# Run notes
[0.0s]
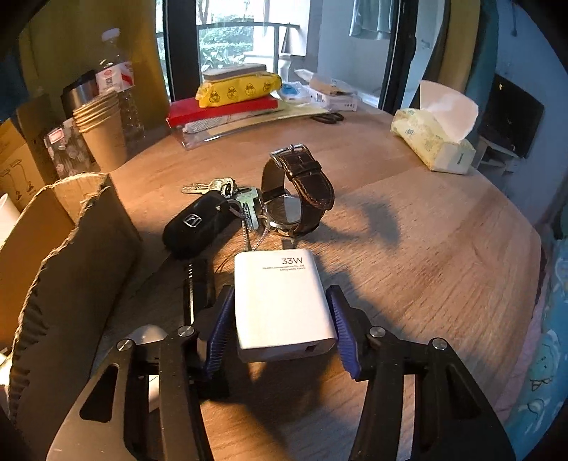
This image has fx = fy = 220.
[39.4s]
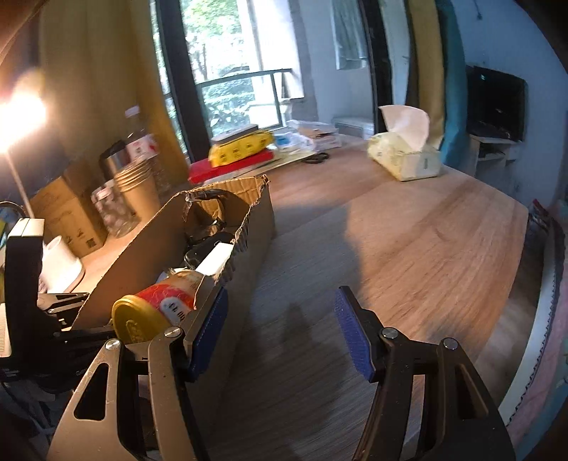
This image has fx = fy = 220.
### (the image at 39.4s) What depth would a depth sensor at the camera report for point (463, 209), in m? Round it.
around 0.23 m

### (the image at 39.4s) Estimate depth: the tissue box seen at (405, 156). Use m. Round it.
around 0.29 m

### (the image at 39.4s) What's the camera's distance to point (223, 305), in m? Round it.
around 0.11 m

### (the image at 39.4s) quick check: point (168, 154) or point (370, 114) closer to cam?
point (168, 154)

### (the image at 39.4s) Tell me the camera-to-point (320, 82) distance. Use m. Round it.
around 1.87 m

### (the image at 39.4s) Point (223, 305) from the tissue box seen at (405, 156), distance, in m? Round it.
around 0.33 m

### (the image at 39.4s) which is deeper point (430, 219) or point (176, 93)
point (176, 93)

